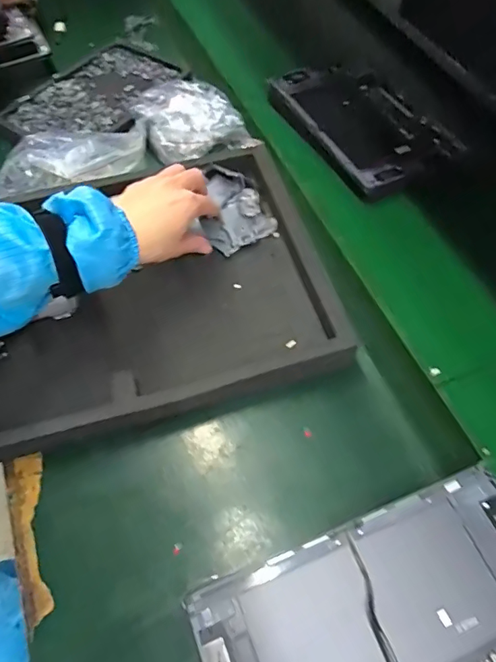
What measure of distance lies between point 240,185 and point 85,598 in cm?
42.6

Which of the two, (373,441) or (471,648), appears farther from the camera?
(373,441)

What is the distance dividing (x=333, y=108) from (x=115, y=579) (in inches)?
25.23

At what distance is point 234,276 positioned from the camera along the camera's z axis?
480 millimetres

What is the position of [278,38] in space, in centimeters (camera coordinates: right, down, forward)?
(6.7, -64.3, 100.0)

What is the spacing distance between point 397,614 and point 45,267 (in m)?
0.361

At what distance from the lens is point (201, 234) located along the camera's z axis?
0.499 metres

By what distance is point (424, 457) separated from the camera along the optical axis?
0.396 m

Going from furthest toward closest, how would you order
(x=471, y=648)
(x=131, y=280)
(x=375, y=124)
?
1. (x=375, y=124)
2. (x=131, y=280)
3. (x=471, y=648)

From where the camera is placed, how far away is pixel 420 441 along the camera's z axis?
0.404 m

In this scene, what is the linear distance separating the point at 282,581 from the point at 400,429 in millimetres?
166

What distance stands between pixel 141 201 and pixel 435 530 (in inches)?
14.41

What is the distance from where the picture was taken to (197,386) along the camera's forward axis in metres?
0.393

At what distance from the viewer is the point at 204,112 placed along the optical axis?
1.889ft

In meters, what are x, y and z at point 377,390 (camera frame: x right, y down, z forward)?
(0.121, 0.055, 0.424)

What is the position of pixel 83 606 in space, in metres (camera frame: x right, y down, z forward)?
(-0.124, 0.206, 0.341)

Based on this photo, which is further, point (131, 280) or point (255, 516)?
point (131, 280)

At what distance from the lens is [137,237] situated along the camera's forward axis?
0.396 m

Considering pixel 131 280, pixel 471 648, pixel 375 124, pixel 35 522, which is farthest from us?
pixel 375 124

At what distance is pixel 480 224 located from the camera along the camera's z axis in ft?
2.152

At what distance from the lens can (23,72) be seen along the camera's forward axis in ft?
2.227

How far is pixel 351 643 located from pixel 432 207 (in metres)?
0.579

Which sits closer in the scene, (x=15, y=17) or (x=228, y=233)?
(x=228, y=233)
